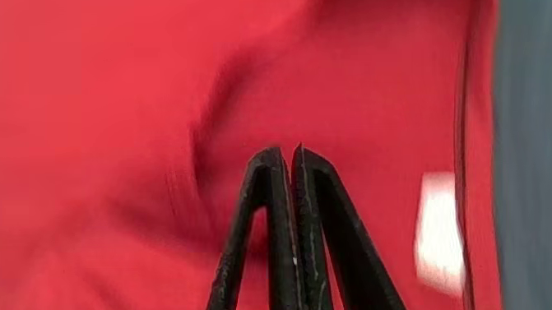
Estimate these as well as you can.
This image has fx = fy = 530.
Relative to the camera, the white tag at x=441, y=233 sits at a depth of 0.187 m.
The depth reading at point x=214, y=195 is 0.191 m.
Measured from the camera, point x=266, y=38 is 0.190 m away.
